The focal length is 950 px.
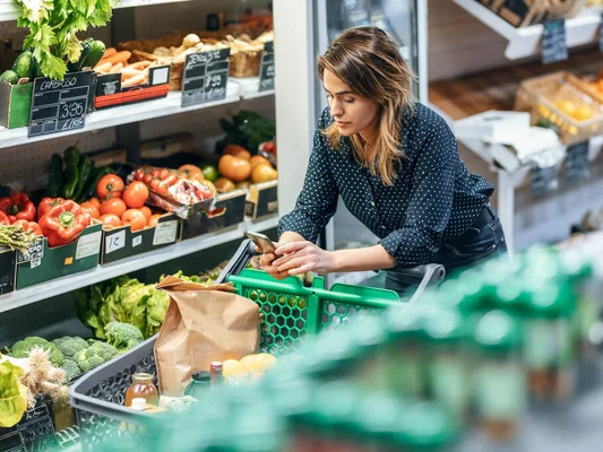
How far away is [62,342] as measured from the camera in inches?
138

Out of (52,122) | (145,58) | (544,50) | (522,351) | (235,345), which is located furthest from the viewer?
(544,50)

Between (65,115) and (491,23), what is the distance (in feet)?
6.84

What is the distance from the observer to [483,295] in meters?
1.13

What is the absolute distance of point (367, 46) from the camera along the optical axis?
8.37ft

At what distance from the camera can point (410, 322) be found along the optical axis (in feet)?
3.58

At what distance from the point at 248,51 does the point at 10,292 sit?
1435 mm

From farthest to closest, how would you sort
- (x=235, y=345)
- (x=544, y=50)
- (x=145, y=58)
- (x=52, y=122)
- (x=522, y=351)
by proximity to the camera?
(x=544, y=50) → (x=145, y=58) → (x=52, y=122) → (x=235, y=345) → (x=522, y=351)

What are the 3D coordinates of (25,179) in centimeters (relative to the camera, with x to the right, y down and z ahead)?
(-112, -19, 386)

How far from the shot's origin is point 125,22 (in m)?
4.12

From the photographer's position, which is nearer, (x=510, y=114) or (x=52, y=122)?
(x=52, y=122)

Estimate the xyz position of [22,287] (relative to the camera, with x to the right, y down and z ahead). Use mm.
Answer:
(-964, 213, 3272)

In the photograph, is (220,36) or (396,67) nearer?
(396,67)

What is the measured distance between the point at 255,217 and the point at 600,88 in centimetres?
240

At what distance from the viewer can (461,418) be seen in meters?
0.97

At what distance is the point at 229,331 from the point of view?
95.9 inches

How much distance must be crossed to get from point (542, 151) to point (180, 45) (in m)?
1.70

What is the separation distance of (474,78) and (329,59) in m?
2.64

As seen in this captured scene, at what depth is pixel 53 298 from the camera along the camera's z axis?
158 inches

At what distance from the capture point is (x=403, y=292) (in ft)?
9.62

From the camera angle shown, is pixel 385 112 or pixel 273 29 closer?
pixel 385 112

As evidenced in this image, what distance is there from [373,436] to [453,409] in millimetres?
110

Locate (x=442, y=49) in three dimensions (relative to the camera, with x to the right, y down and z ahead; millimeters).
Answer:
(727, -910, 4894)
